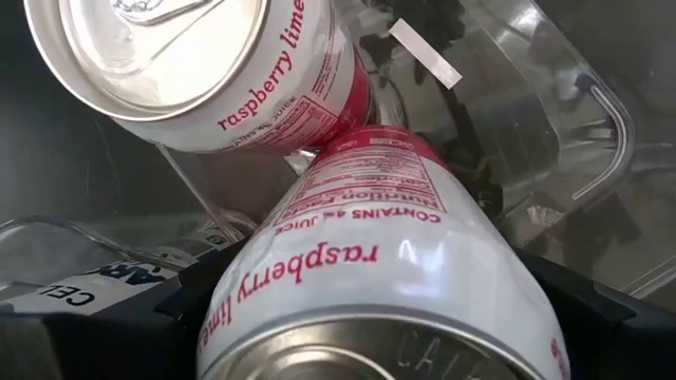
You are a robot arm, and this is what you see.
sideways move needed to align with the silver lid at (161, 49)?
It's 5.0 cm left.

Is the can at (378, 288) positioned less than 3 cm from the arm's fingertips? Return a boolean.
false

